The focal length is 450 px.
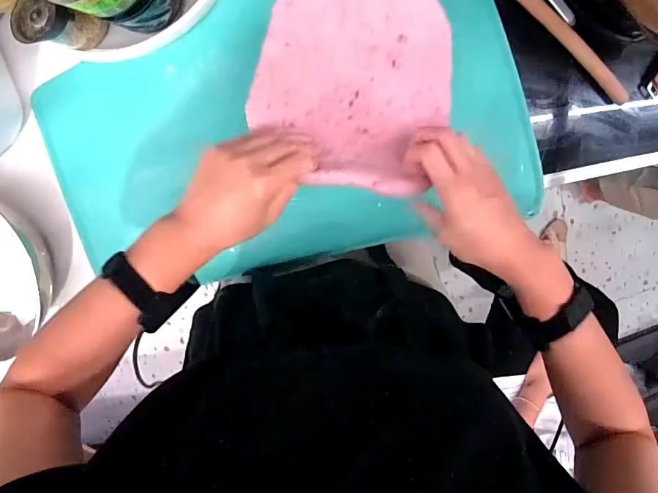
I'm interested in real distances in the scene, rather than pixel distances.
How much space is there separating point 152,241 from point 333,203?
23.4cm

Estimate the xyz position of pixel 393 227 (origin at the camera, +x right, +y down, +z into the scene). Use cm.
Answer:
(7.8, -2.3, 54.5)

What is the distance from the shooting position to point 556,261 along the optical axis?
1.175 feet

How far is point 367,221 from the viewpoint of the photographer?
0.54 meters

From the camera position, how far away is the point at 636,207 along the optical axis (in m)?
1.14

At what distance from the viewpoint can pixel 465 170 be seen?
1.227ft

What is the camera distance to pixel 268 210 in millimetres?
378

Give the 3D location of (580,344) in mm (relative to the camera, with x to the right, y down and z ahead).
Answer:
(218, 80, 337)

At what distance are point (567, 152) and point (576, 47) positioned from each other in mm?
144

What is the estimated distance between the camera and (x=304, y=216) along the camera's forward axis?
0.54 metres

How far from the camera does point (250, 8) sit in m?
0.49

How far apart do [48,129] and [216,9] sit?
10.90 inches

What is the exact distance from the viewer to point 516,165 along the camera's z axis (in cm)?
53.4

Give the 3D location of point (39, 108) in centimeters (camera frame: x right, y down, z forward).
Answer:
(-38.8, -19.8, 50.2)

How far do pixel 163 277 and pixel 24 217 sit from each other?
1.093 feet

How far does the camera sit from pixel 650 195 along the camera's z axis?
3.712ft

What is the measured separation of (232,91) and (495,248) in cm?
34.1
